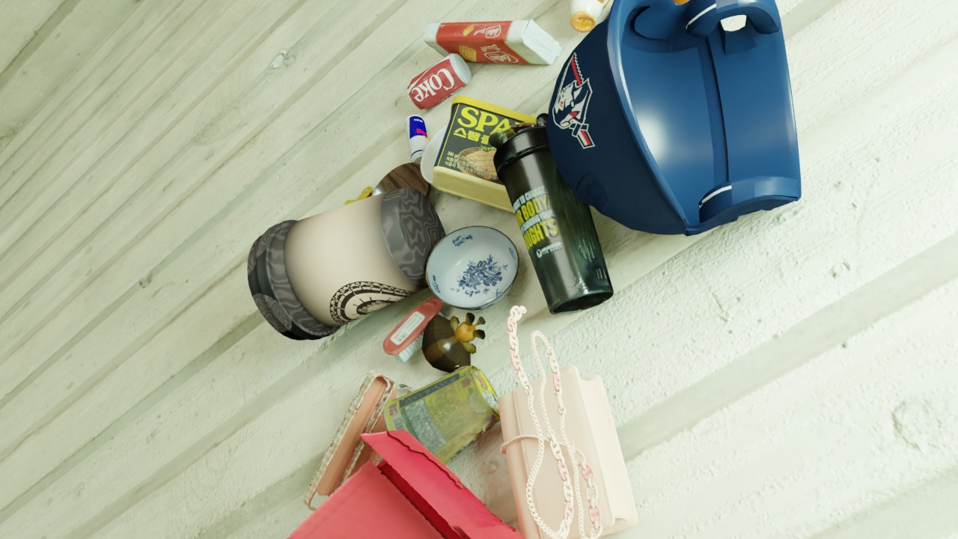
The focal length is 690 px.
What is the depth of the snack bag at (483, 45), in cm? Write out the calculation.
Edge pixels: (424, 39), (560, 44)
Actual size: about 20.4 cm
Size in pixels = sqrt((560 - 424)^2 + (44 - 39)^2) = 136 px
Distance = focal length * actual size / size in pixels = 690 * 20.4 / 136 = 103.5 cm
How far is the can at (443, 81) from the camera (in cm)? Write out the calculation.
Edge pixels: (410, 100), (467, 63)
Actual size: about 10.6 cm
Size in pixels = sqrt((467 - 410)^2 + (100 - 63)^2) = 68 px
Distance = focal length * actual size / size in pixels = 690 * 10.6 / 68 = 107.6 cm
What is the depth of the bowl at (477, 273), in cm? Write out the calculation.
Edge pixels: (425, 268), (518, 268)
Actual size: about 11.4 cm
Size in pixels = 518 - 425 = 93 px
Distance = focal length * actual size / size in pixels = 690 * 11.4 / 93 = 84.6 cm
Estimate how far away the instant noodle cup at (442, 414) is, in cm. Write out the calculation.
Edge pixels: (387, 429), (490, 382)
Actual size: about 12.5 cm
Size in pixels = sqrt((490 - 387)^2 + (429 - 382)^2) = 113 px
Distance = focal length * actual size / size in pixels = 690 * 12.5 / 113 = 76.3 cm
